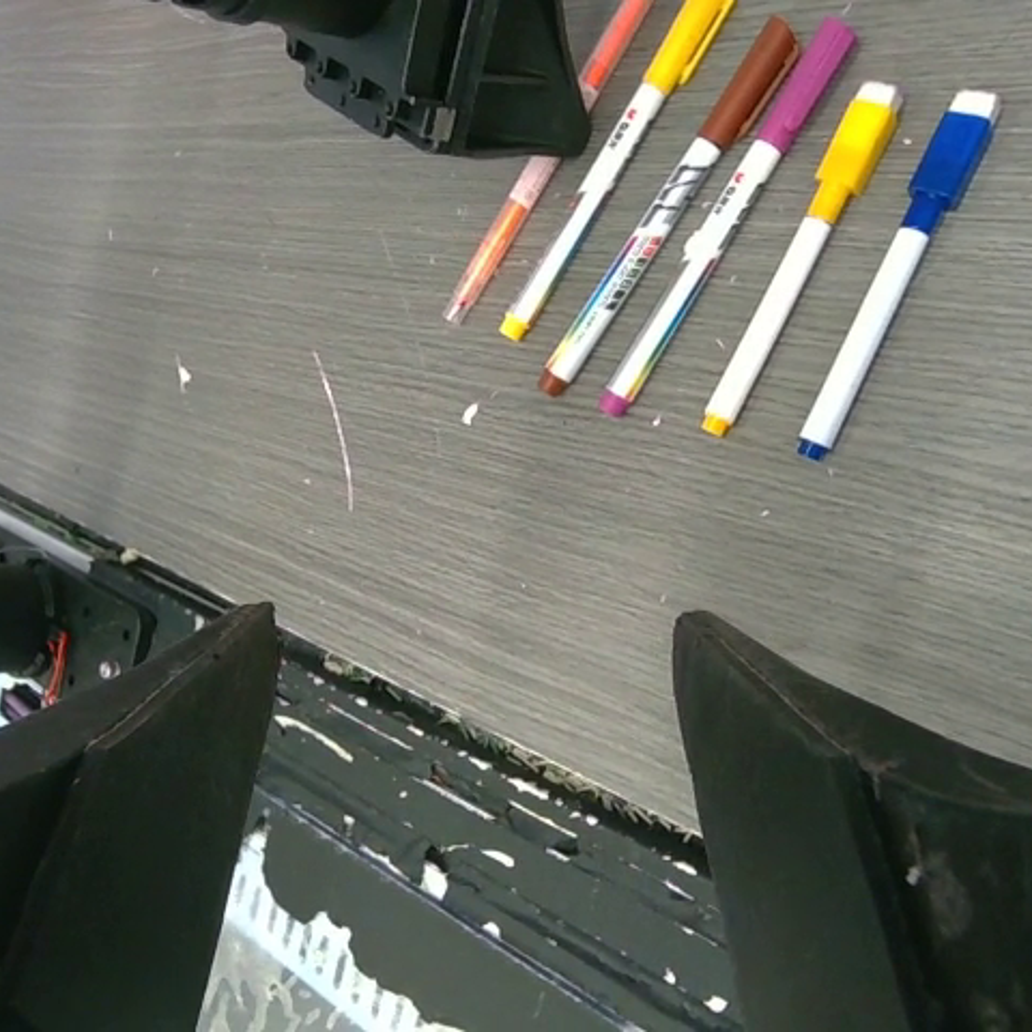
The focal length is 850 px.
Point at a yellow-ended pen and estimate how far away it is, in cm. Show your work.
Position in the image: (867, 127)
Endpoints: (714, 432), (888, 84)
Apparent size = sqrt((888 - 714)^2 + (432 - 84)^2) = 389 px
True size ≈ 11.2 cm
Depth = focal length * true size / apparent size = 850 * 11.2 / 389 = 24.5 cm
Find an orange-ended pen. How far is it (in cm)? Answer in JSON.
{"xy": [618, 33], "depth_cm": 30.5}
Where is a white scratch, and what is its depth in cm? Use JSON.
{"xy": [312, 353], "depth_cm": 39.0}
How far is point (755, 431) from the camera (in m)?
0.272
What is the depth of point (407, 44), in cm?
23.2
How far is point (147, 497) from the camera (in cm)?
45.5
